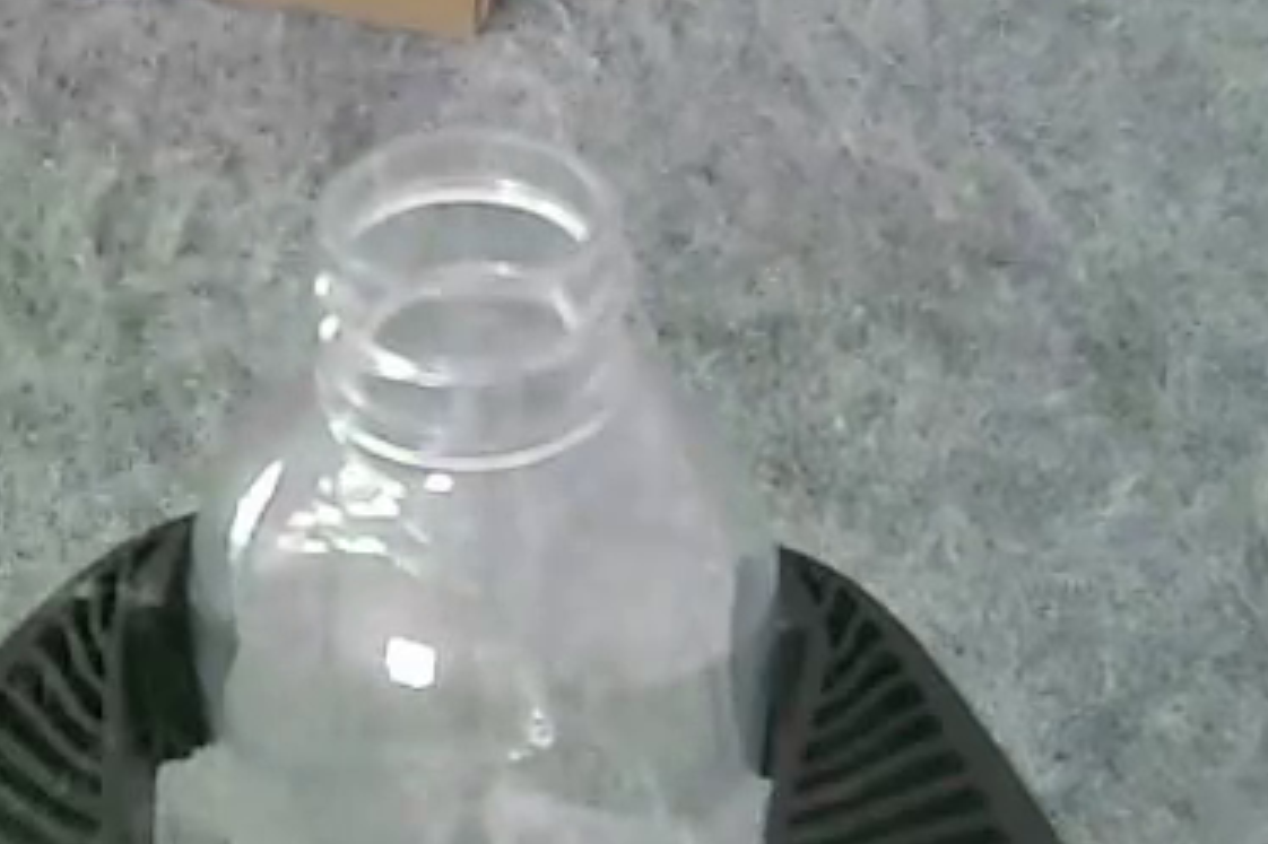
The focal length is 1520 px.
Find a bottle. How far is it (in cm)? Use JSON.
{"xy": [547, 655], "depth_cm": 12.8}
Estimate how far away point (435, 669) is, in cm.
12.8
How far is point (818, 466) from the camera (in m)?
0.246
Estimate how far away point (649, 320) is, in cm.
24.8
